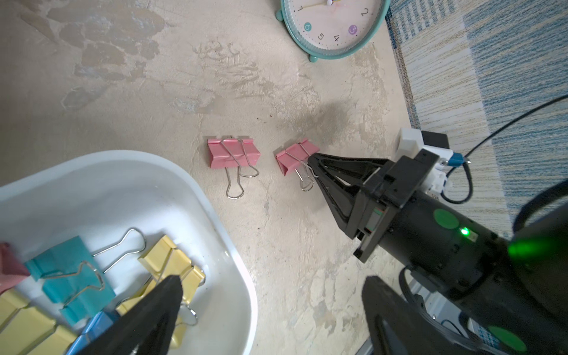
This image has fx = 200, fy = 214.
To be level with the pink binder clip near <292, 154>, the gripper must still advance 16.6 cm.
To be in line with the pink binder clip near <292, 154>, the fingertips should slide 2.1 cm to the right.
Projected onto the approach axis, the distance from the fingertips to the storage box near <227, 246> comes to 4.1 cm.
